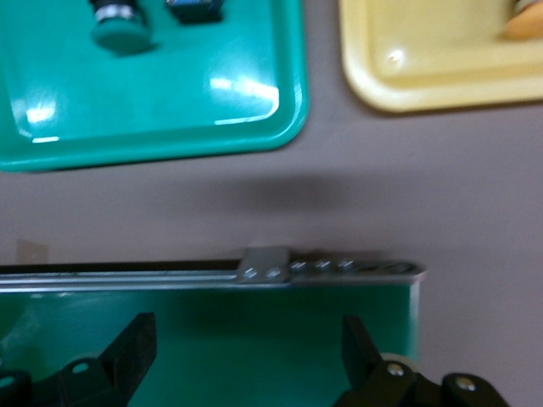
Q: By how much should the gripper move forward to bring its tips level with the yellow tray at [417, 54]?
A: roughly 0.081 metres
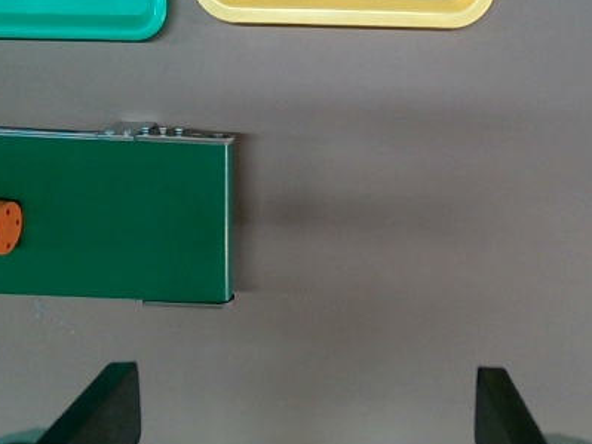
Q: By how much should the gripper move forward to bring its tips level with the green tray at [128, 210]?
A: roughly 0.342 metres
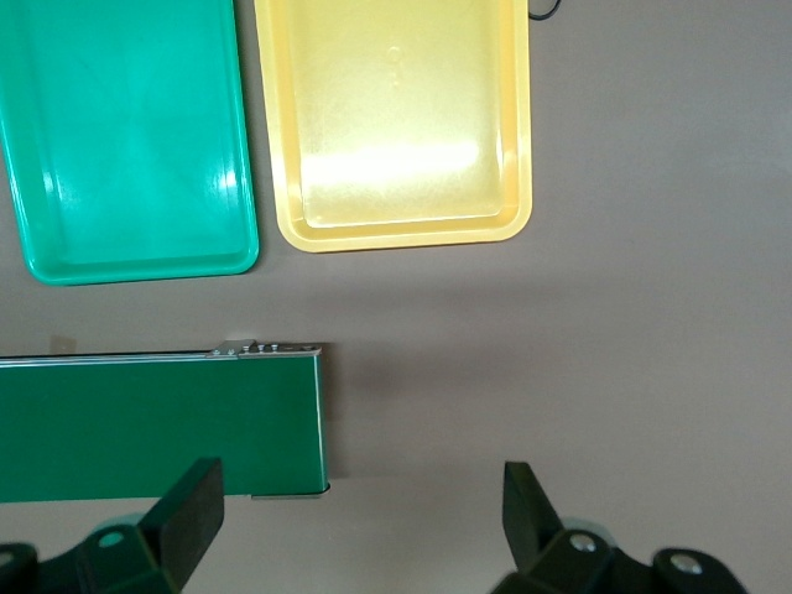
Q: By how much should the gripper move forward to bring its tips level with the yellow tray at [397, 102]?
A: roughly 0.368 metres
